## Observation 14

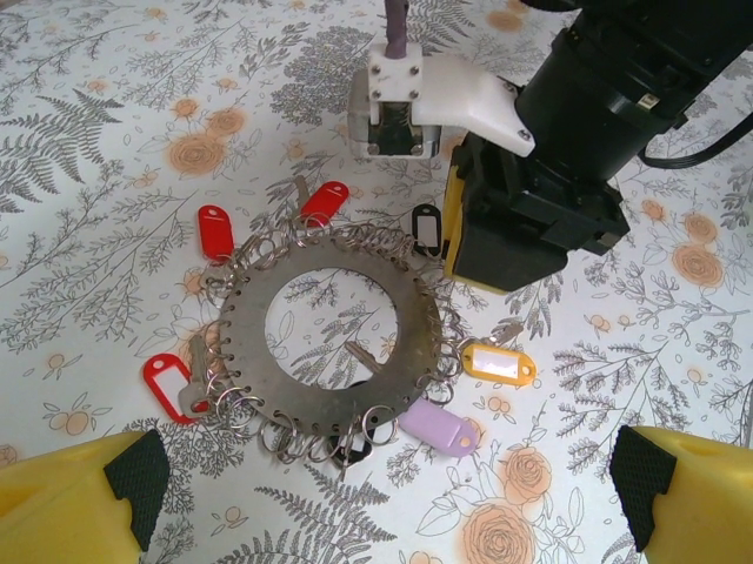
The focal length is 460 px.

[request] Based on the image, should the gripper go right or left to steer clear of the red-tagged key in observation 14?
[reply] Right
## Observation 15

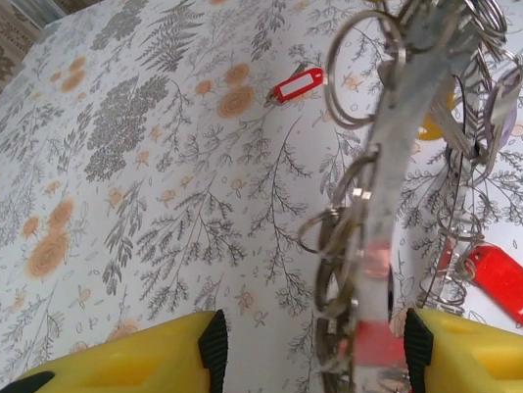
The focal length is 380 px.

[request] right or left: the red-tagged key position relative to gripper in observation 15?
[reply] Right
